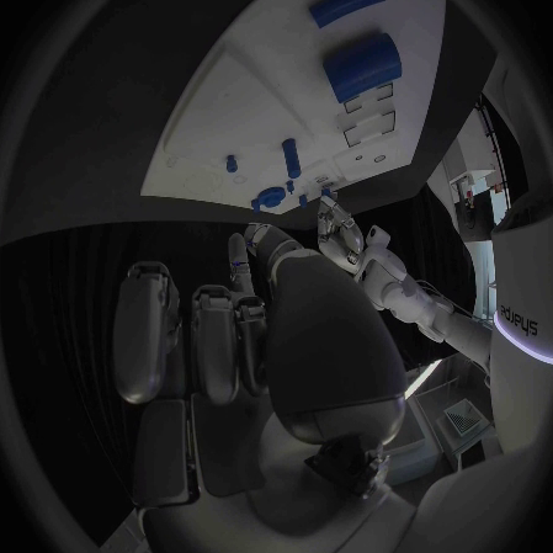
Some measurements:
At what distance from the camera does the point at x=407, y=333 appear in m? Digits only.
1.03
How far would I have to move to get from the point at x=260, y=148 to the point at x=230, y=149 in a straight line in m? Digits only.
0.04
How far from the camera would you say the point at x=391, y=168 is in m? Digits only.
0.29
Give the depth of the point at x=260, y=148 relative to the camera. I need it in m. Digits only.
0.18
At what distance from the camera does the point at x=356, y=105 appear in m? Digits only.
0.13
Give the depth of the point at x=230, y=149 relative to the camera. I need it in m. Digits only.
0.17
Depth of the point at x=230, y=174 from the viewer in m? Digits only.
0.24
